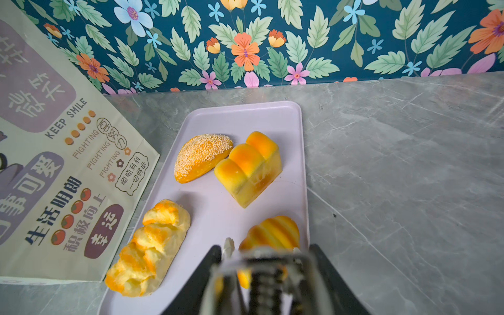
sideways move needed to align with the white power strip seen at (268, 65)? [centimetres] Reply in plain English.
No white power strip in view, so I can't say.
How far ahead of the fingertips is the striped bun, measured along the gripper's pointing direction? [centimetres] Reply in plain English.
Counting only the direction the gripper points, the striped bun is ahead of the jaw tips by 8.1 cm.
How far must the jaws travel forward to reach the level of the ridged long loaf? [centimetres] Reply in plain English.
In the pointing direction, the distance still to close between the jaws and the ridged long loaf is 8.5 cm.
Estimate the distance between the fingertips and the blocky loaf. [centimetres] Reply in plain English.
The blocky loaf lies roughly 14.9 cm from the fingertips.
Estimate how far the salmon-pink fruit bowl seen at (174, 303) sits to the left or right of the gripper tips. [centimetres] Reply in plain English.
I can't see the salmon-pink fruit bowl here.
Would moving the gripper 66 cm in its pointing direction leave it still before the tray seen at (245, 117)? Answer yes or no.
No.
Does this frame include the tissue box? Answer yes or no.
No.
